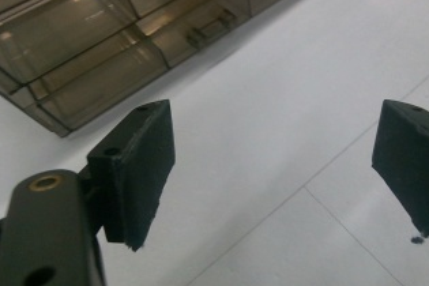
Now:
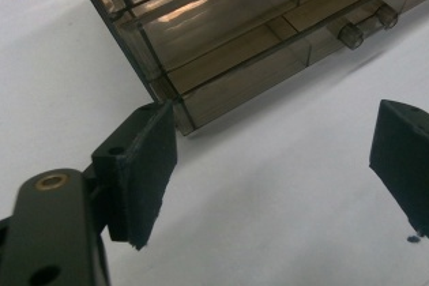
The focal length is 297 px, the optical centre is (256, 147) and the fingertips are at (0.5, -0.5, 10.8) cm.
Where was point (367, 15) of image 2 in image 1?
[210, 20]
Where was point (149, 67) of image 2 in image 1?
[4, 82]
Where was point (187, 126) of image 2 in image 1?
[61, 129]
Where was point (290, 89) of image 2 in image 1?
[157, 89]
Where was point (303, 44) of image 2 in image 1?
[155, 51]
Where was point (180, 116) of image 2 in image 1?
[47, 120]
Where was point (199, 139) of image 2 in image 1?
[76, 139]
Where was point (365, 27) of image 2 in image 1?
[209, 31]
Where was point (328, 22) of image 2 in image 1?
[174, 27]
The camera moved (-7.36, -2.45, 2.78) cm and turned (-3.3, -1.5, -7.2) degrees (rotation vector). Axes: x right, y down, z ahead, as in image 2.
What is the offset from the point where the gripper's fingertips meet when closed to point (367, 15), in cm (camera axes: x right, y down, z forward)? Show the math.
Match in image 1: (210, 20)
Lens distortion: small
With the camera's turn undone = (210, 20) rotated by (3.3, 1.5, 7.2) degrees = (235, -5)
Disparity in x = 235 - 367 = -132 px
Pixels from centre = 235 - 256 = -21 px
Depth = (focal length * move right - pixels from centre * move ahead) / disparity = (297 * (-7.36) - (-21) * 2.78) / (-132) = (-2185.92 - (-58.38)) / (-132) = -2127.54 / (-132) = 16.1 cm
Right of the camera = (x - centre x) * depth / focal length = (367 - 256) * 16.1 / 297 = 6.0 cm
Down from the camera = (y - centre y) * depth / focal length = (15 - 147) * 16.1 / 297 = -7.2 cm
Offset = (right, down, depth) - fingertips = (6.0, -7.2, 16.1) - (0.5, -0.5, 10.8) = (5.5, -6.7, 5.3) cm
If I closed now, would that point be between the fingertips? no
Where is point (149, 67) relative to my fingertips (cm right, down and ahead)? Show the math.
Match in image 1: (4, 82)
Lens distortion: small
With the camera's turn undone = (4, 82) rotated by (3.3, 1.5, 7.2) degrees = (24, 35)
Disparity in x = 24 - 149 = -125 px
Pixels from centre = 24 - 256 = -232 px
Depth = (focal length * move right - pixels from centre * move ahead) / disparity = (297 * (-7.36) - (-232) * 2.78) / (-125) = (-2185.92 - (-644.96)) / (-125) = -1540.96 / (-125) = 12.3 cm
Right of the camera = (x - centre x) * depth / focal length = (149 - 256) * 12.3 / 297 = -4.4 cm
Down from the camera = (y - centre y) * depth / focal length = (67 - 147) * 12.3 / 297 = -3.3 cm
Offset = (right, down, depth) - fingertips = (-4.4, -3.3, 12.3) - (0.5, -0.5, 10.8) = (-4.9, -2.8, 1.5) cm
If I closed now, would that point be between the fingertips? no
